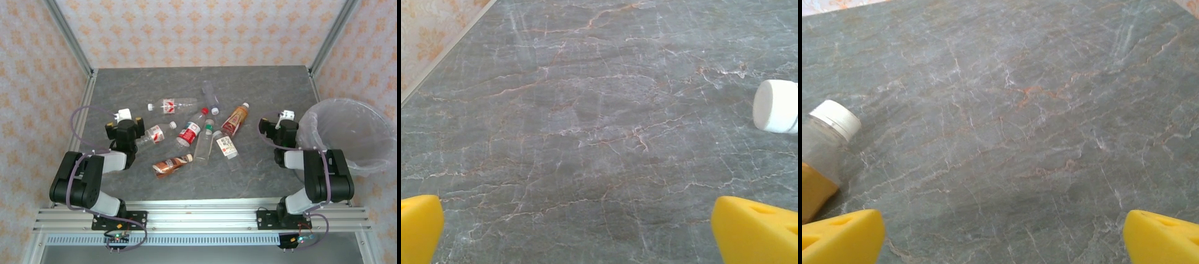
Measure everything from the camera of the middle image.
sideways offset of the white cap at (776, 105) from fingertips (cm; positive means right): +11.6
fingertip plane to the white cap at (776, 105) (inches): 3.0
